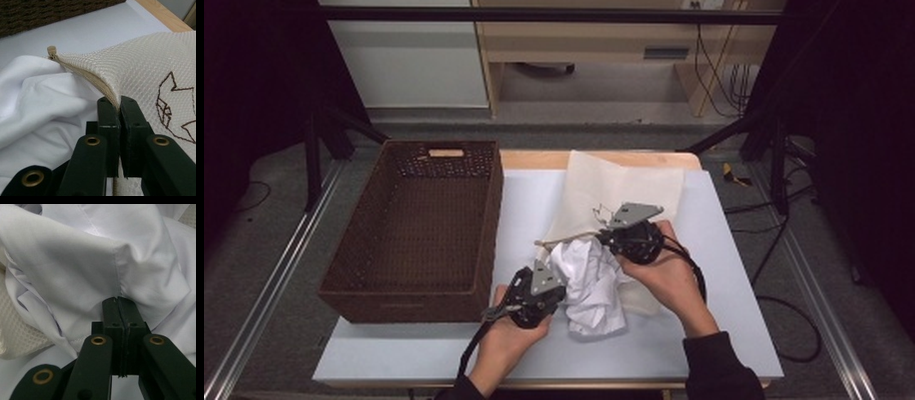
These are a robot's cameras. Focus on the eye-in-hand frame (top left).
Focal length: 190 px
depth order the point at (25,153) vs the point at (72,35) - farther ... The point at (72,35).
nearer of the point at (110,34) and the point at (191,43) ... The point at (191,43).
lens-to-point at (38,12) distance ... 27.4 cm.
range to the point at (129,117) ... 8.4 cm.
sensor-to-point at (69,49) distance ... 28.4 cm.
